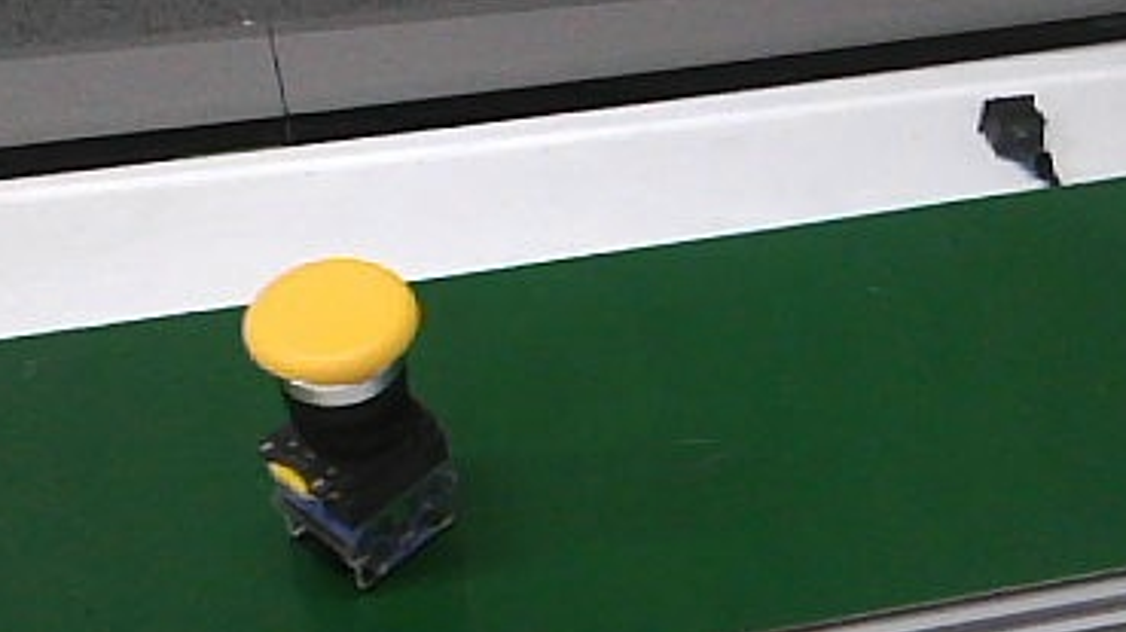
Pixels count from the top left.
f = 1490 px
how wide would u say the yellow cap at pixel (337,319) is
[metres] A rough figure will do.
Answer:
0.04 metres
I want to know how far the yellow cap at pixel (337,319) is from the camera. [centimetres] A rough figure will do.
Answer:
32 centimetres
